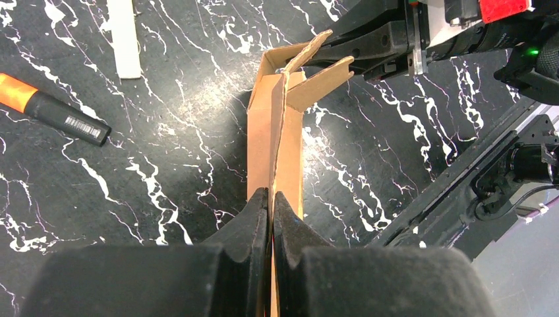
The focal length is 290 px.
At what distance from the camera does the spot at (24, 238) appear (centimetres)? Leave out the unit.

29.1

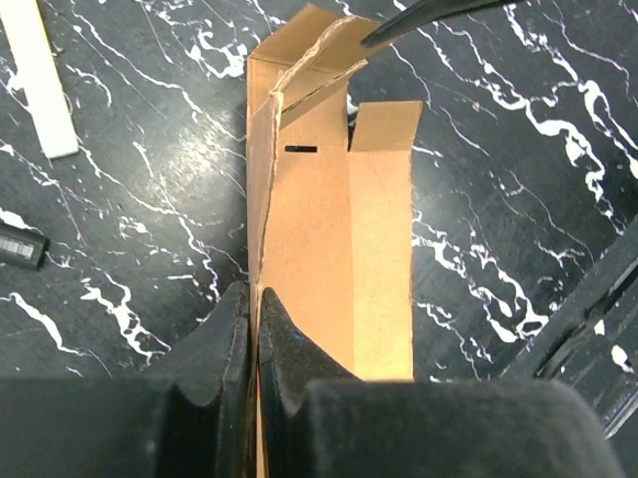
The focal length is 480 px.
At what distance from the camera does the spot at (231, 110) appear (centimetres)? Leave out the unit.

33.8

